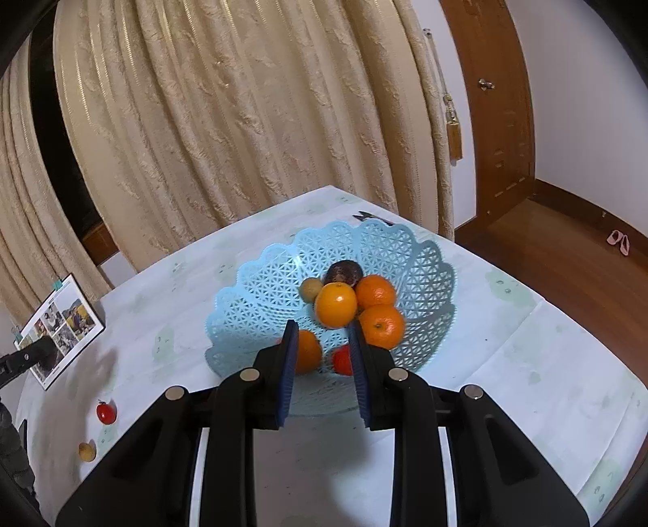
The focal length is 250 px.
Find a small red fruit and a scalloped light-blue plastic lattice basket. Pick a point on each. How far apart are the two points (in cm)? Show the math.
Small red fruit: pixel (340, 355), depth ≈ 18.0 cm
Scalloped light-blue plastic lattice basket: pixel (248, 319), depth ≈ 24.0 cm
Offset across the image ≈ 8.9 cm
Depth offset = 24.0 − 18.0 = 6.0 cm
Distance = √(offset across the image² + depth offset²) = √(8.9² + 6.0²) = 10.7 cm
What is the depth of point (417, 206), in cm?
87.9
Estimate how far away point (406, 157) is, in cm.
78.3
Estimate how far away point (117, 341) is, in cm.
31.7
